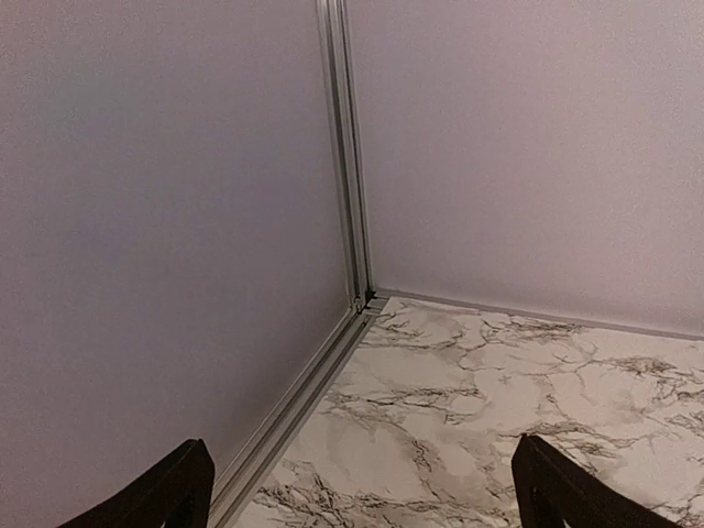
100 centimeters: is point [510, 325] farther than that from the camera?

No.

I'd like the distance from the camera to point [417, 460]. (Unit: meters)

Estimated at 0.326 meters.

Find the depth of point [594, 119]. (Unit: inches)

Around 14.4 inches.

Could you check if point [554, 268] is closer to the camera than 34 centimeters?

No.

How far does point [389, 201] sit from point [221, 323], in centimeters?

31.0 centimeters or so.

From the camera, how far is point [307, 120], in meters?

Estimated at 0.439 meters.

